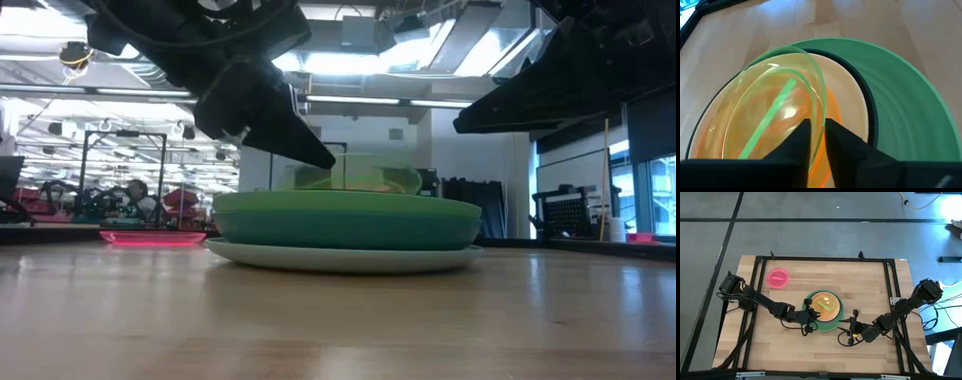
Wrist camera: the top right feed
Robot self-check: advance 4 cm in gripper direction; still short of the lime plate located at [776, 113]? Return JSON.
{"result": true}
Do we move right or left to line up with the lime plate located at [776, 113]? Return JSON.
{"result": "left"}
